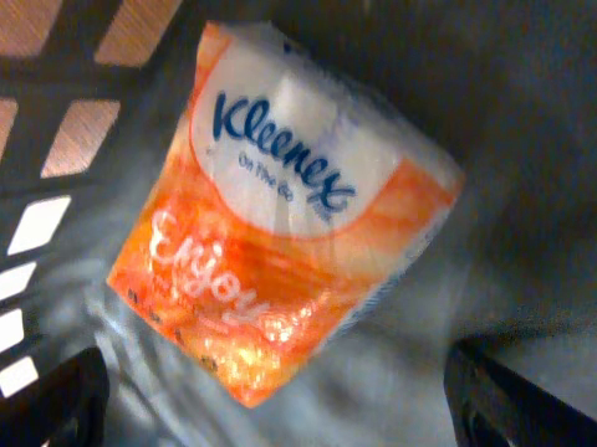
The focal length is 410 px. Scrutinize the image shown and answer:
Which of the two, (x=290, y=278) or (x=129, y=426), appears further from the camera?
(x=129, y=426)

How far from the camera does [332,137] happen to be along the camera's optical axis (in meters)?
0.064

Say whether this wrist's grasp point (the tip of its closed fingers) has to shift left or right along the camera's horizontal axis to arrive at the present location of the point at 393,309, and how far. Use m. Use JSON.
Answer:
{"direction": "right", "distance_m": 0.028}

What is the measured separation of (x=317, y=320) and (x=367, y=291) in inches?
0.47

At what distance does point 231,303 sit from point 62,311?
11.0cm

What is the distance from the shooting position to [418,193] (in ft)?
0.213

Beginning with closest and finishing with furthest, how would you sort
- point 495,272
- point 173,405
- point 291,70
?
point 291,70, point 495,272, point 173,405

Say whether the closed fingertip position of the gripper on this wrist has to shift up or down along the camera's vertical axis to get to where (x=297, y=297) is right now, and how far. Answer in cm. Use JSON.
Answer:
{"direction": "up", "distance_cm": 2.0}

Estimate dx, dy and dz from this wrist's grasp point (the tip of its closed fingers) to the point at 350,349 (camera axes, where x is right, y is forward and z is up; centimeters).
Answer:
(1.9, 1.4, 0.0)

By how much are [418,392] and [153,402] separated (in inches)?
4.31

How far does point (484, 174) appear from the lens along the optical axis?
80mm

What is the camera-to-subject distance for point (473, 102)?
0.252 ft

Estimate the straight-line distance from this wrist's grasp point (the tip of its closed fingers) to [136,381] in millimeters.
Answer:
95

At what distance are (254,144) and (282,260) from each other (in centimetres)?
2.1

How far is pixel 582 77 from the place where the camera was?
0.226 feet

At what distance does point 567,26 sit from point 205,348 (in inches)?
3.64

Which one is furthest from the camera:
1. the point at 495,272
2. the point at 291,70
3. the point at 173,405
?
the point at 173,405

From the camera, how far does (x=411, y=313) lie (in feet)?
0.322

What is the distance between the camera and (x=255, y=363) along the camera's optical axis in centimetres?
8.8

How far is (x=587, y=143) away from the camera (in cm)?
7.2

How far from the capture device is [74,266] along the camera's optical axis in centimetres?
14.0

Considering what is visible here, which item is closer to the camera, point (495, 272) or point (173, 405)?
point (495, 272)

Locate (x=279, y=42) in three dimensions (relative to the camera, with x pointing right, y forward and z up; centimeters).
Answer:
(-0.3, 6.9, 3.1)

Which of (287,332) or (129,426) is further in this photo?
(129,426)

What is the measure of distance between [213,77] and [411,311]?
6.9cm

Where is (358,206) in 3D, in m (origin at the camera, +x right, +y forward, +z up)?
(0.010, 0.067, 0.003)

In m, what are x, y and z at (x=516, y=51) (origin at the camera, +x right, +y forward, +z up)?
(0.038, 0.071, 0.030)
